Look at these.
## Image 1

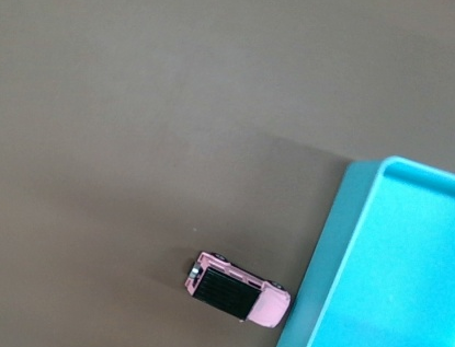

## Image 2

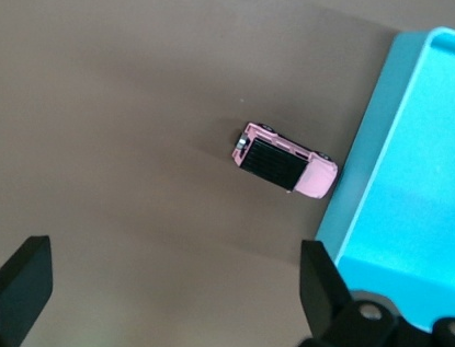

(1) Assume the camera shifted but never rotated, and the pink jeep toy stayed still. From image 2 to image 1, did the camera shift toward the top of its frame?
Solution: Yes
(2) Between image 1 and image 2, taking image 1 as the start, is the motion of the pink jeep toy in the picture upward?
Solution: Yes
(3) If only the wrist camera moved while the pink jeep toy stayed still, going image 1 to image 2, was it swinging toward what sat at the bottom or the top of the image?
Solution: The bottom
